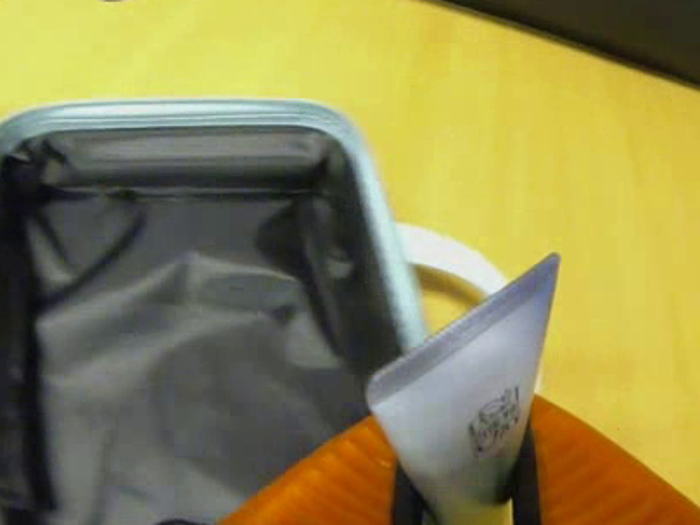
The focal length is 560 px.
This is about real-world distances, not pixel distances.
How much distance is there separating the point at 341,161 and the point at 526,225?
0.147 meters

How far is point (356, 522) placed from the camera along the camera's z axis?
3.50 inches

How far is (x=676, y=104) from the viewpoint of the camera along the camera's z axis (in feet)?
1.601

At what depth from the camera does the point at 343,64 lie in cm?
43.6

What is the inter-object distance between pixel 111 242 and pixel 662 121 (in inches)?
19.52

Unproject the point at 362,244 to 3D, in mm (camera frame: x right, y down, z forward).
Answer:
(6, -10, 278)

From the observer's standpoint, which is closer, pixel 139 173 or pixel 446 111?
pixel 139 173

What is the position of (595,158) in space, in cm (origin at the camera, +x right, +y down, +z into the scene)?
(20.2, -9.6, 41.7)

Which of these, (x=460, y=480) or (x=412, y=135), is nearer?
(x=460, y=480)

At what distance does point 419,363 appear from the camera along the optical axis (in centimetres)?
8.1

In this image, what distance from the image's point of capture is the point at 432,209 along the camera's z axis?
0.364 metres

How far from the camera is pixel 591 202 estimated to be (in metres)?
0.387

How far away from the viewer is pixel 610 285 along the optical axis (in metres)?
0.346

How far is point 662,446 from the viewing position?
280 mm

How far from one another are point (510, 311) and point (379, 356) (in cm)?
17.7

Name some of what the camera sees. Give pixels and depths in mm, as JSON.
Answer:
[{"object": "grey tube", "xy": [464, 391], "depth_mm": 87}]

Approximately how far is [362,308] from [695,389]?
228 mm

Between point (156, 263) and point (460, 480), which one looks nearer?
point (460, 480)
